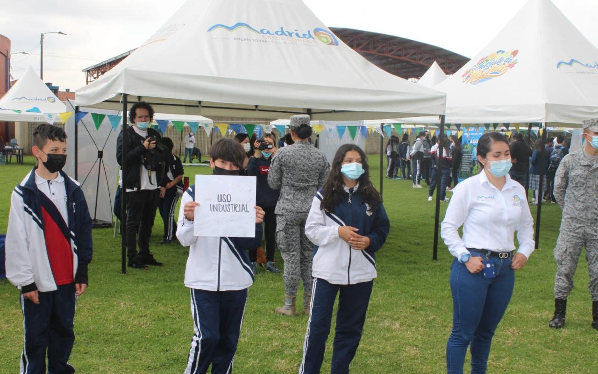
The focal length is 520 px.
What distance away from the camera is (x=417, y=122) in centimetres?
1026

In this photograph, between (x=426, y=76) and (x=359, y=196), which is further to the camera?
(x=426, y=76)

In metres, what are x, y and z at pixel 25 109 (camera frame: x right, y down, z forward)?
(-10.94, -3.09, 20.75)

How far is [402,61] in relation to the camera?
42344mm

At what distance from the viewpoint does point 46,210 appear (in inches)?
116

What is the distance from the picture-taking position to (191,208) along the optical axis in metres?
2.91

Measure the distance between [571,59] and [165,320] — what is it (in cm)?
779

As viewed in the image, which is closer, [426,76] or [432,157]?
[432,157]

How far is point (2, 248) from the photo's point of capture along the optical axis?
590 cm

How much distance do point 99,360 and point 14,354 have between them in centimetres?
67

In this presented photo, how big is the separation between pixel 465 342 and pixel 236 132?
53.6 ft

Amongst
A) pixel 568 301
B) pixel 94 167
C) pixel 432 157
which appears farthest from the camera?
pixel 432 157

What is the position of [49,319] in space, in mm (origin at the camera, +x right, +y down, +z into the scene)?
(-1442, 762, 2996)

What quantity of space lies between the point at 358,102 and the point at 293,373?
374 centimetres

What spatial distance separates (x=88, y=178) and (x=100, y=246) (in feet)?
5.48

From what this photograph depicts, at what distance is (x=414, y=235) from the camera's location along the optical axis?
952cm

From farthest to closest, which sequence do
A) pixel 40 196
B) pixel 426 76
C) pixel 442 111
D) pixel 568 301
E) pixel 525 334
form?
pixel 426 76 → pixel 442 111 → pixel 568 301 → pixel 525 334 → pixel 40 196

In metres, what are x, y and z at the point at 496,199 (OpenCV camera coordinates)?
(1.21, 0.08, 3.17)

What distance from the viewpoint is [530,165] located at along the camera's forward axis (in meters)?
14.6

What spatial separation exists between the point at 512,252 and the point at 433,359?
1.33 metres

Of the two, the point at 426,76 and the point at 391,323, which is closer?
the point at 391,323

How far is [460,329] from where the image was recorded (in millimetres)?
3150

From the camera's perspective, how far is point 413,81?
24.2 meters
